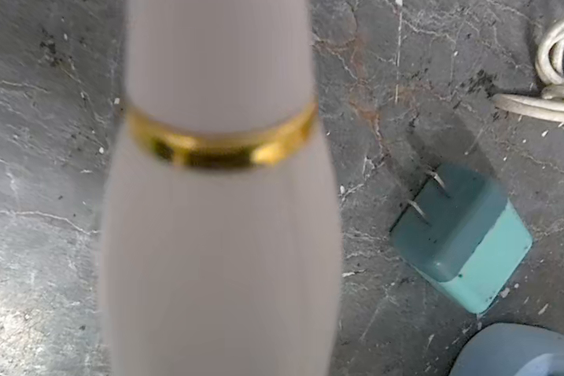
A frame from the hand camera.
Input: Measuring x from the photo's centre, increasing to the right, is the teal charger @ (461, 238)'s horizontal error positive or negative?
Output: positive
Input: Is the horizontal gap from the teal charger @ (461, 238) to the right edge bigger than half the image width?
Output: no
